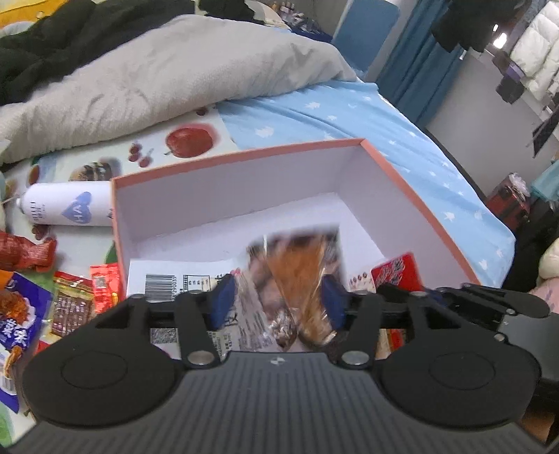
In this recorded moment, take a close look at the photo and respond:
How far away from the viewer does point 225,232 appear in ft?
1.132

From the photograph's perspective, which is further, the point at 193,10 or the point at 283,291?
the point at 193,10

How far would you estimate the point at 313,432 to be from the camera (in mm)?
37

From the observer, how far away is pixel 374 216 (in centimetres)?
38.4

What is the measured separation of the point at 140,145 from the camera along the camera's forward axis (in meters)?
0.394

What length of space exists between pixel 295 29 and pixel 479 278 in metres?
1.702

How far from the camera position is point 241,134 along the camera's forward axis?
0.469m

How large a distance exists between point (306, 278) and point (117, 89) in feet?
1.584

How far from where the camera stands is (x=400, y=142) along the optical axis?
62.8cm

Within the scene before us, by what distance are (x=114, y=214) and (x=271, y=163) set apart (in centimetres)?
18.8

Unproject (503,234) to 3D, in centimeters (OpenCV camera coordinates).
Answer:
(63.3, 4.5, 53.4)

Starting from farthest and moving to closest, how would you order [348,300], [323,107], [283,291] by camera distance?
[323,107]
[283,291]
[348,300]

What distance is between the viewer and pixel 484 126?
148.7 centimetres

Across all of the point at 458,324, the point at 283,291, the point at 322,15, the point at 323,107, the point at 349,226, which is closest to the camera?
the point at 458,324

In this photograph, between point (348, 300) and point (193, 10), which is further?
point (193, 10)

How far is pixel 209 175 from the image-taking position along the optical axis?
0.904ft

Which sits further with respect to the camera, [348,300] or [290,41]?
[290,41]

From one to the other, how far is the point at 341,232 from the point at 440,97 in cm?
205.4

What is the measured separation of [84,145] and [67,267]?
9.13 inches

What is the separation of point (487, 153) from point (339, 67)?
172.5cm

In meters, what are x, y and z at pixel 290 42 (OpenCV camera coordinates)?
(0.028, -0.439, 0.543)

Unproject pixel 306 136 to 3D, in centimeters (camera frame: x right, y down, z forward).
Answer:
(5.5, -16.8, 51.3)

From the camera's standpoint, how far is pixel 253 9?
1061 mm
